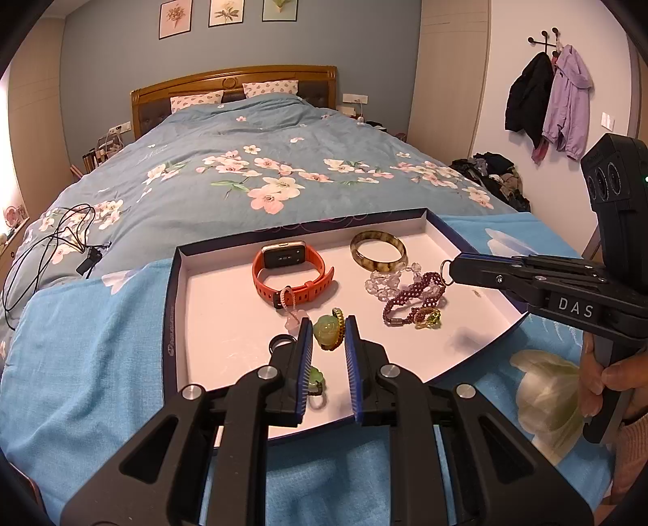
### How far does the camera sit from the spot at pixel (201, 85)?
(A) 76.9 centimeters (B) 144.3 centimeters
B

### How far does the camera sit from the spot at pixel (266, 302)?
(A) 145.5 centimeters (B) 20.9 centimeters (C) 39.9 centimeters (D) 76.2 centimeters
B

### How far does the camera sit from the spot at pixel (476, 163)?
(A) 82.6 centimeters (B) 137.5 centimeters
B

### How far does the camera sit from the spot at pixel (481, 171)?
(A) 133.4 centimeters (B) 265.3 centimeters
A

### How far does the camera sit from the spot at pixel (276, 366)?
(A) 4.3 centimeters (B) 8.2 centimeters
B

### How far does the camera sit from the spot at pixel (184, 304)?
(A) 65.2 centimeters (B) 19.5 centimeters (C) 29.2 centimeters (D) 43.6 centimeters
B

